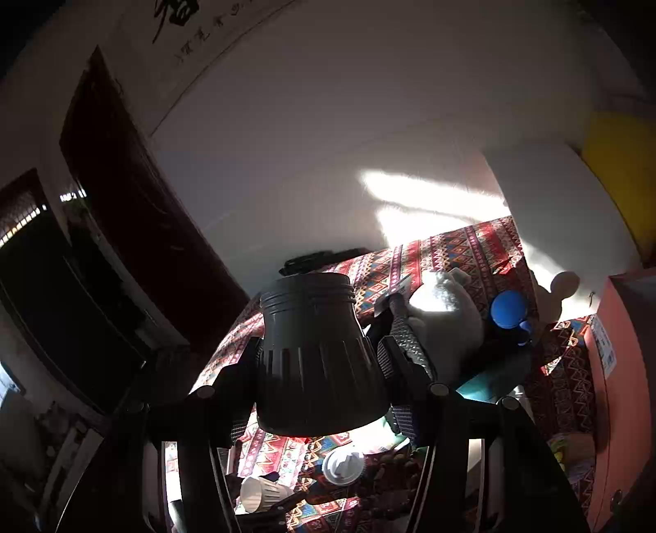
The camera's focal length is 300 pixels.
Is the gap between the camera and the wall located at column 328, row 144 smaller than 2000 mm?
yes
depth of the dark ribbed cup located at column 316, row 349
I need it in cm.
Maybe 7.7 cm.
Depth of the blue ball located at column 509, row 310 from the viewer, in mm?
The blue ball located at column 509, row 310 sits about 243 mm away.
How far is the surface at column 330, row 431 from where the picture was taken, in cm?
Roughly 6.2 cm.
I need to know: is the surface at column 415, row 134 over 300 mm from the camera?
yes
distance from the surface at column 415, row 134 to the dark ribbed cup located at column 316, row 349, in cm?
Best guess: 66.6 cm.
